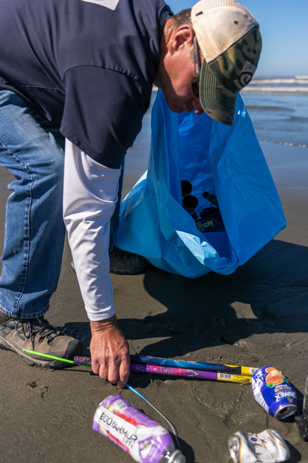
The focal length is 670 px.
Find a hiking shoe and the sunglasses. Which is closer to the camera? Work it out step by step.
Hiking shoe: at (123, 263), depth ≈ 237.5 cm
Sunglasses: at (196, 68), depth ≈ 157.0 cm
Compare the depths: 157.0 < 237.5
Closer: sunglasses
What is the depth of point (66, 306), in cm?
215.6
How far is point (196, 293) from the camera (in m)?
2.250
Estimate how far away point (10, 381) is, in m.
1.819
